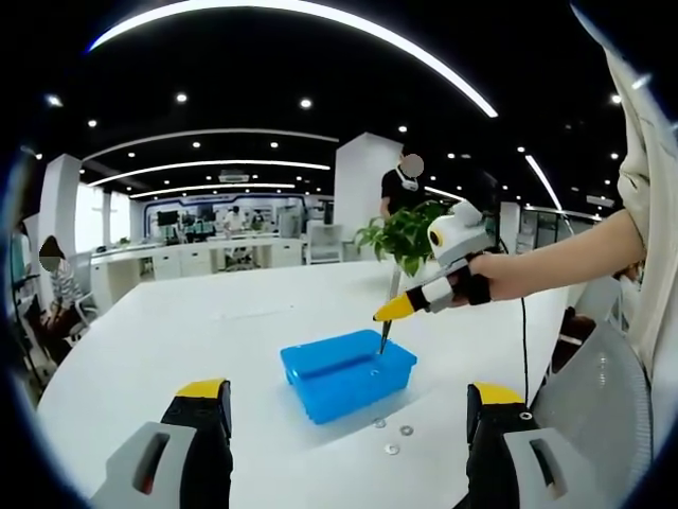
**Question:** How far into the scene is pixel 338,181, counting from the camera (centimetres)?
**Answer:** 384.4 centimetres

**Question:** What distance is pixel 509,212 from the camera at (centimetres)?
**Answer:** 461.1 centimetres

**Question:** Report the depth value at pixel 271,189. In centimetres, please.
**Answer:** 508.6 centimetres

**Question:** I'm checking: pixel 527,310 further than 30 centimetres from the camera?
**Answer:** yes

